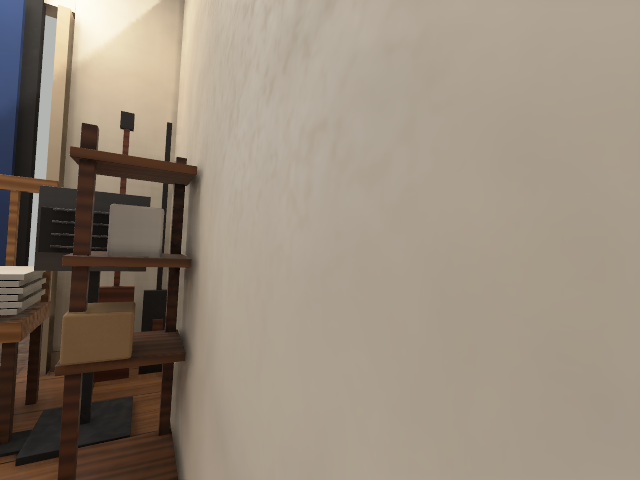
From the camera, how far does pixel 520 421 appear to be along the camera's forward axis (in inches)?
5.75

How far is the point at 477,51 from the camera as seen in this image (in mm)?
177

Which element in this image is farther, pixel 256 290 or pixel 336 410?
pixel 256 290

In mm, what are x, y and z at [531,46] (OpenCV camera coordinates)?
(101, -93, 151)

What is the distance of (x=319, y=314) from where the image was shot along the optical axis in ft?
1.032

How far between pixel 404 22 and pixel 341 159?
113 millimetres

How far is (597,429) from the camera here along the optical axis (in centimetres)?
12.2

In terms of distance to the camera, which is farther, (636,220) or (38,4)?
(38,4)

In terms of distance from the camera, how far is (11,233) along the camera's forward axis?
153.6 cm

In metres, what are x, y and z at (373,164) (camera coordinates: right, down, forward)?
(0.043, -0.060, 0.253)

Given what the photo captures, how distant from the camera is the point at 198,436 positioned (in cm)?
84.3

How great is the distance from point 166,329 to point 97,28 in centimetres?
202.9

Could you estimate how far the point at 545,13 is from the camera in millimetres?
147

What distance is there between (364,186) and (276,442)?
13.11 inches

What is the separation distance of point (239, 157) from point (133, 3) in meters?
2.320

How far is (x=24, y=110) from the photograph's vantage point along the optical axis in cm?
184.3

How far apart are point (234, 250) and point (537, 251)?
1.799 ft

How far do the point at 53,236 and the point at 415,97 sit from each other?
155.3 centimetres

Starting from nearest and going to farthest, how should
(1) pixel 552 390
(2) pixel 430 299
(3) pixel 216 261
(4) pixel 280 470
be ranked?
(1) pixel 552 390
(2) pixel 430 299
(4) pixel 280 470
(3) pixel 216 261

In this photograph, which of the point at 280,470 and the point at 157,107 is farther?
the point at 157,107

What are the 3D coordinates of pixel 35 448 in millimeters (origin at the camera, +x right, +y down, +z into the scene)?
(-1091, 800, 1212)

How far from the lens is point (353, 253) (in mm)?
270

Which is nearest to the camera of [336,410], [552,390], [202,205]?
[552,390]
